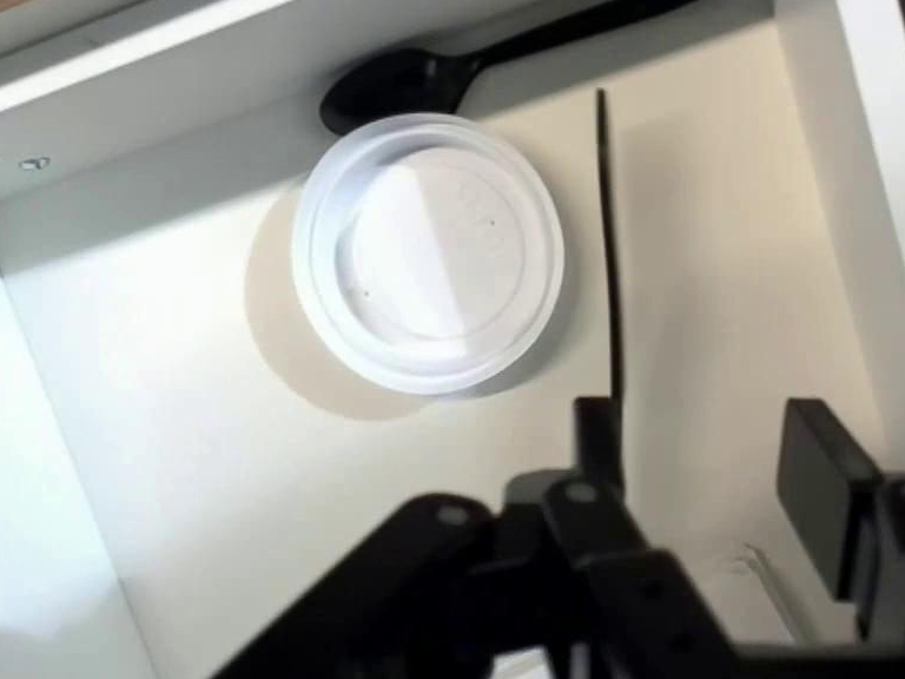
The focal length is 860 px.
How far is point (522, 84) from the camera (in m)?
0.290
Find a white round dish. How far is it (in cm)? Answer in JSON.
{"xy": [427, 255], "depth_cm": 29.8}
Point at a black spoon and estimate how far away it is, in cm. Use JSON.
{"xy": [403, 84], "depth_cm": 28.4}
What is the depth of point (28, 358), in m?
0.328
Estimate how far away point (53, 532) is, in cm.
31.9
